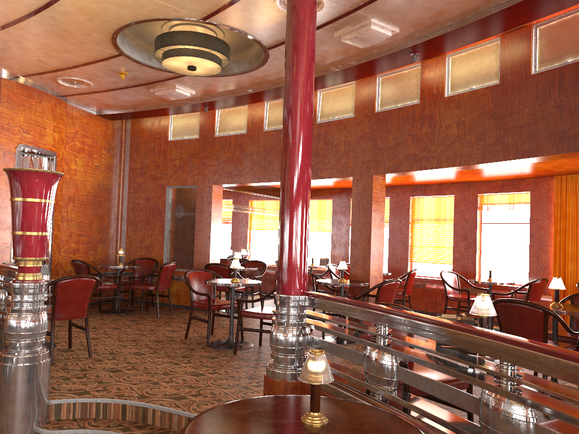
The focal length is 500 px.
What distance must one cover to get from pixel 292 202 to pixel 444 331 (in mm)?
1404

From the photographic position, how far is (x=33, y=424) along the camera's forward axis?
3.38 meters

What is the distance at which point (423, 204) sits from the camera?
8.90 m

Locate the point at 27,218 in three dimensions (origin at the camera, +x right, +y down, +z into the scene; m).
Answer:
(-1.77, -0.04, 3.40)

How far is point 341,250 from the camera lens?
9872mm

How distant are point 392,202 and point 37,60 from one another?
6.10 m

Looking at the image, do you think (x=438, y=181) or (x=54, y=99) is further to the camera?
(x=438, y=181)

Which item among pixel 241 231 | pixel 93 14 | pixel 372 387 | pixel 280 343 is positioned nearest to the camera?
pixel 372 387

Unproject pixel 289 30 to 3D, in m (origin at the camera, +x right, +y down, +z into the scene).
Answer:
(0.00, -1.29, 3.34)

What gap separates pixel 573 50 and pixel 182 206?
19.9 feet

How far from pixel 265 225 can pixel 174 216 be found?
1.94m

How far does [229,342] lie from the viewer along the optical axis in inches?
220

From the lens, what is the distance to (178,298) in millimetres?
8403

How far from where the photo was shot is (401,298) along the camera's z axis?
902cm

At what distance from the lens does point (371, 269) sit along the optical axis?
20.5 feet

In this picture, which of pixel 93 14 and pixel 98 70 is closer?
pixel 93 14

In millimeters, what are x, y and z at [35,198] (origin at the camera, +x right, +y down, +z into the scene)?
(-1722, -172, 3405)

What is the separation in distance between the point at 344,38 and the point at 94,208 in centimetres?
535

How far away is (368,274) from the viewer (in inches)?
246

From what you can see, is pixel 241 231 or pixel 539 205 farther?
pixel 241 231

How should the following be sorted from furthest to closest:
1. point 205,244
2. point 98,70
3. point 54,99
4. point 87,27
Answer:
point 205,244, point 54,99, point 98,70, point 87,27

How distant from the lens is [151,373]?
4.36m

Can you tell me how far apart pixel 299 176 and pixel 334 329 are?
3.28ft
